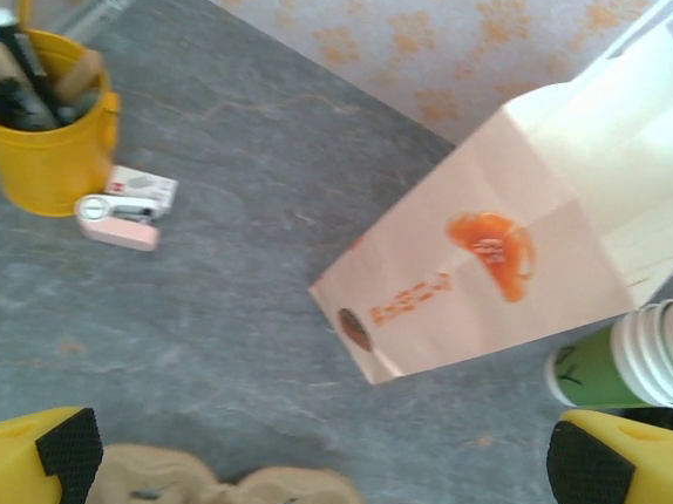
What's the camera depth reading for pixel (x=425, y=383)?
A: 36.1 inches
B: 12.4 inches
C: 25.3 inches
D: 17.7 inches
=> D: 17.7 inches
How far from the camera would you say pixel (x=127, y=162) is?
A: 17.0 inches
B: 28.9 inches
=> A: 17.0 inches
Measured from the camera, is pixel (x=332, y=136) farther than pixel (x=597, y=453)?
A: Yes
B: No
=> A: Yes
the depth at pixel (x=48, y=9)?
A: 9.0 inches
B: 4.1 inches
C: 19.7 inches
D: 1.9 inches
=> C: 19.7 inches
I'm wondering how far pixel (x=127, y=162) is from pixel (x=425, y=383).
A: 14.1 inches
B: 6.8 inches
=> A: 14.1 inches
